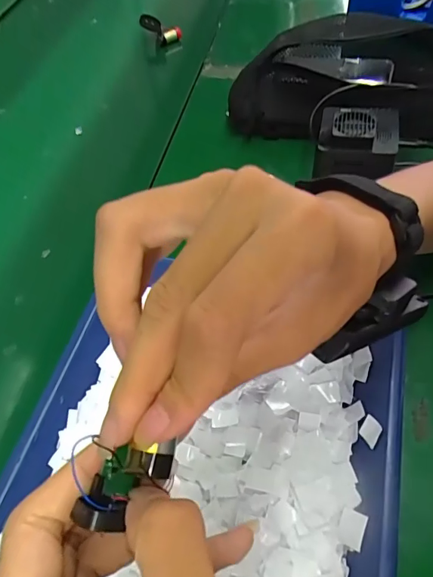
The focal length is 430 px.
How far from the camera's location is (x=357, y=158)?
1.402ft

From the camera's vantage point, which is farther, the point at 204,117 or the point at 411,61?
the point at 204,117

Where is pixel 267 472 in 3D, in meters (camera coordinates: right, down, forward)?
(0.035, 0.125, 0.291)

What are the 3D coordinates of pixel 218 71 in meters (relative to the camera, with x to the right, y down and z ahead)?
(0.003, -0.308, 0.611)

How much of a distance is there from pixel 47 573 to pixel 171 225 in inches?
4.39

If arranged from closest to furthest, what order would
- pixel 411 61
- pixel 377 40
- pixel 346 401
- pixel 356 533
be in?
1. pixel 356 533
2. pixel 346 401
3. pixel 377 40
4. pixel 411 61

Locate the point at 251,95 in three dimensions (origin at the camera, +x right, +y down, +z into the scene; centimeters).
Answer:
(4.1, -22.3, 49.8)

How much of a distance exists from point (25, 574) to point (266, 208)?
0.414ft

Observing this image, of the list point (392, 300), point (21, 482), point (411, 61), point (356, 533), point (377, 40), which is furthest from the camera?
point (411, 61)

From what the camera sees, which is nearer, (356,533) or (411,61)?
(356,533)

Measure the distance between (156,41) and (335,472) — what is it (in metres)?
0.670

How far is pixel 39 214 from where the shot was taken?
1.582 ft

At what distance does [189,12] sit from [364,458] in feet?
2.672

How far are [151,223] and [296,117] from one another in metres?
0.417

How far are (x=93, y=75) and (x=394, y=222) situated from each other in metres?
0.696

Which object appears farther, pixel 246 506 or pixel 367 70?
pixel 367 70

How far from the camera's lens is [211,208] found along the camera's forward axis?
0.493 ft

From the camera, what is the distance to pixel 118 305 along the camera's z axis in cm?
14.6

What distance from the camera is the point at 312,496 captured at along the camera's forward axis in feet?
0.899

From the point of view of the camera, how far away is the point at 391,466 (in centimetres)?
26.6

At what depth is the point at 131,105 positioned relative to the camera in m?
0.777

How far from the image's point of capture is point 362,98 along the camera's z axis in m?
0.440

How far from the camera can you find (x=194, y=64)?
73.1 cm
